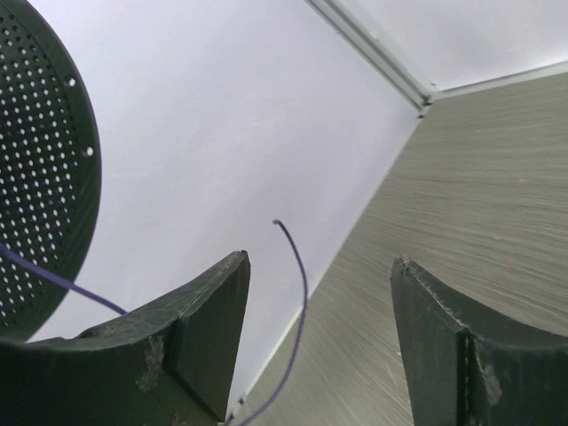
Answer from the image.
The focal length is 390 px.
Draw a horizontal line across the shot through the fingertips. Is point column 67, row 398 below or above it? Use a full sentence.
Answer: Point column 67, row 398 appears below the fingertips in the shot.
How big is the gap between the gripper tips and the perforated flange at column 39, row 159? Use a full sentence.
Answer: From the end effector fingertips to the perforated flange at column 39, row 159 it is 12.5 cm.
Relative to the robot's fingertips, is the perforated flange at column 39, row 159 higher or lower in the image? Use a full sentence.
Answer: In the image, the perforated flange at column 39, row 159 appears higher than the robot's fingertips.
